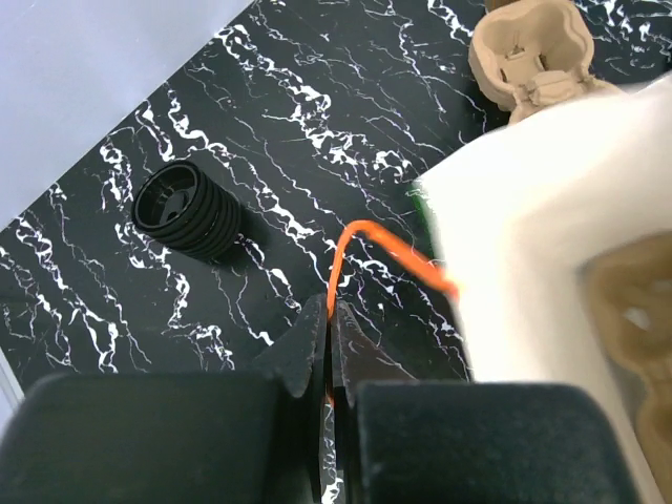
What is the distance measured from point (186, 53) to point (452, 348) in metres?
0.525

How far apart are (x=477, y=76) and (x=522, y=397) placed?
462mm

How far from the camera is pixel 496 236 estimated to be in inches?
8.44

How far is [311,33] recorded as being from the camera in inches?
21.50

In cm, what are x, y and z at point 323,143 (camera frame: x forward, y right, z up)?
(50.4, -1.7, 13.8)

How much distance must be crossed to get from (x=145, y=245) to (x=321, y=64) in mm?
327

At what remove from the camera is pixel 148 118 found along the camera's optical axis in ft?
1.871

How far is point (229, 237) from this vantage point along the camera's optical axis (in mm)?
467

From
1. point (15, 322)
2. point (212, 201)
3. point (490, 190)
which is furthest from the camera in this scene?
point (15, 322)

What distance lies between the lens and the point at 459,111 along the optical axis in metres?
0.476

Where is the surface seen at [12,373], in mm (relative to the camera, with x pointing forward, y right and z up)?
(519, -417, -150)

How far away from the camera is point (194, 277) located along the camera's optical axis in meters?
0.498

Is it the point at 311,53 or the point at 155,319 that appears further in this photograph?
the point at 311,53

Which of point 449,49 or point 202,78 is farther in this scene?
point 202,78

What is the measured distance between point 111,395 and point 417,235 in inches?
17.07

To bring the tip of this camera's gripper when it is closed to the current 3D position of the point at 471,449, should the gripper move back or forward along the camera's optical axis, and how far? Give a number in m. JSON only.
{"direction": "back", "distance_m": 0.113}

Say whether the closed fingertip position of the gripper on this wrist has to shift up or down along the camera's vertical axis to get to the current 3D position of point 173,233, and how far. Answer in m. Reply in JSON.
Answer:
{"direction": "up", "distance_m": 0.042}

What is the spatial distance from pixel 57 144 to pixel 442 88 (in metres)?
0.506

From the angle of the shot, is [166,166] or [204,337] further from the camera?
[204,337]

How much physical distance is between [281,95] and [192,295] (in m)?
0.280

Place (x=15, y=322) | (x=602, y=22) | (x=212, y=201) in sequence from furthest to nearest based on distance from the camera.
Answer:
(x=15, y=322) → (x=602, y=22) → (x=212, y=201)

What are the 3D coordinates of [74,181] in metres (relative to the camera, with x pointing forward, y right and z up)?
(0.572, -0.372, 0.106)

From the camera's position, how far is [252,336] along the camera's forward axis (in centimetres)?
46.5

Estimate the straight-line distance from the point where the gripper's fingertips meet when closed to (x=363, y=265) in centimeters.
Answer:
31.0

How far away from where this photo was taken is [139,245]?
52.5cm

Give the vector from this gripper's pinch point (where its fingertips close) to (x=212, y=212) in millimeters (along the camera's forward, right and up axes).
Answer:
(281, -129, 65)

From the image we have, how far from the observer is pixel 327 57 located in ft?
1.744
